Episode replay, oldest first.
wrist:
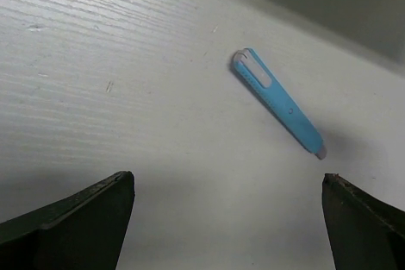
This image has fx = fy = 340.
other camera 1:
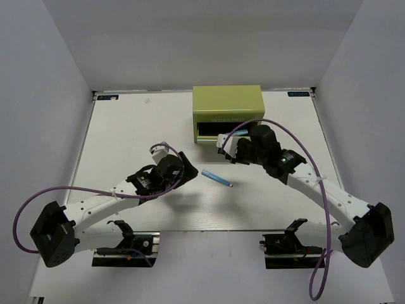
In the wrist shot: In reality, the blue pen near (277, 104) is 1.9 centimeters wide.
